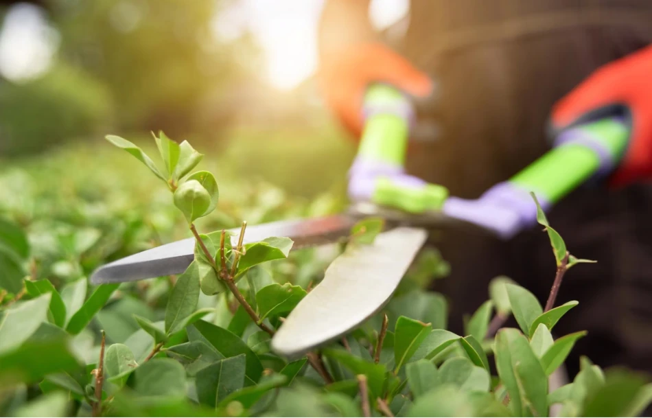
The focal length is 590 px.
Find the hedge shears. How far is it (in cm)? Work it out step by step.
Position in the image: (403, 220)
Edge pixels: (95, 282), (626, 134)
Size in the image = √((626 − 95)² + (282 − 134)²) = 551 px
Physical size ≈ 42.5 cm
Depth = focal length × physical size ÷ size in the image = 590 × 42.5 ÷ 551 = 45.5 cm
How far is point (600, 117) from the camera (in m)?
0.564
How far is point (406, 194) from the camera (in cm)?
45.0
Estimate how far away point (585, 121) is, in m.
0.557
